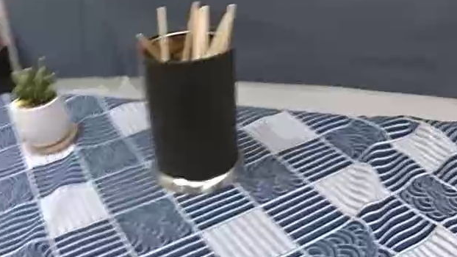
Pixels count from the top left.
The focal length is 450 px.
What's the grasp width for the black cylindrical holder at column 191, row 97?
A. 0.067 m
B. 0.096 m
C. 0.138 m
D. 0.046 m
B

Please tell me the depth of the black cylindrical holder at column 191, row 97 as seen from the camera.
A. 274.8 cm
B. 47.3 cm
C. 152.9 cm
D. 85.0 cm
B

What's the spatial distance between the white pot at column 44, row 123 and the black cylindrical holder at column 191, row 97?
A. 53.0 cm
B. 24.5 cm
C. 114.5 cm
B

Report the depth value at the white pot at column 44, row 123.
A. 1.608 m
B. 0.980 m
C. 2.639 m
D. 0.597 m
D

